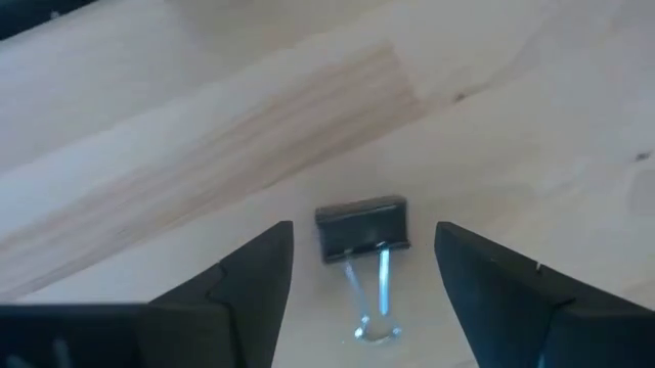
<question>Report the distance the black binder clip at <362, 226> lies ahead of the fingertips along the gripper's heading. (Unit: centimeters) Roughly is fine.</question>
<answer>1 centimeter</answer>
